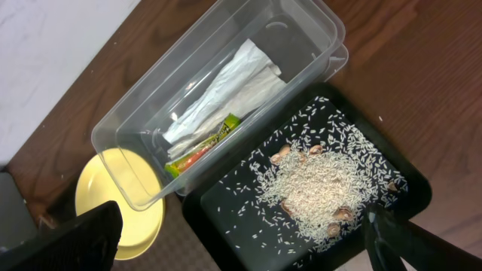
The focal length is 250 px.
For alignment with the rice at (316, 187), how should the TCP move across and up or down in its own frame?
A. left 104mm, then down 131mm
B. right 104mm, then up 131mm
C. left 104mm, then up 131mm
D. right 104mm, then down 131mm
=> D
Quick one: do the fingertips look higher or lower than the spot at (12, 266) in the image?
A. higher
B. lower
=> A
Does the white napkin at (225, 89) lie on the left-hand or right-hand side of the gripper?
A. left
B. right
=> A
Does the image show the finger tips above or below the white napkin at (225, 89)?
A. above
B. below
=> B
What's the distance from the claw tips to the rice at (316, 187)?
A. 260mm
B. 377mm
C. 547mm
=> A
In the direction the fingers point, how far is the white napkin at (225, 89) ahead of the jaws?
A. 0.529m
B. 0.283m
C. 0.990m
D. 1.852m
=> B
